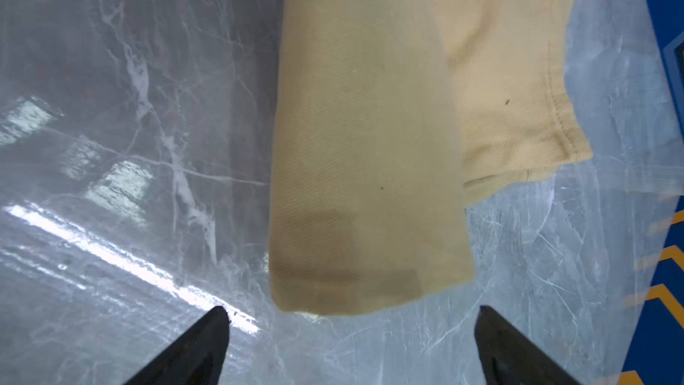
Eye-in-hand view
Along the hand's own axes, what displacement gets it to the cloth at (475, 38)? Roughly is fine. Right: 9 cm, then up: 9 cm, then forward: 16 cm.
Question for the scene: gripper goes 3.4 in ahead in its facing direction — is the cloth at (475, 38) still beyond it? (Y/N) Y.
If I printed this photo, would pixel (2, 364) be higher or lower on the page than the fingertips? Lower.
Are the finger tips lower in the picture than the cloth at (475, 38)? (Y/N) Y.
